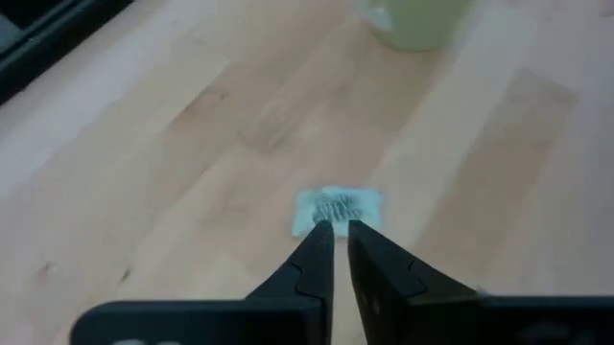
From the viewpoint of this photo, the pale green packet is 21 centimetres away.
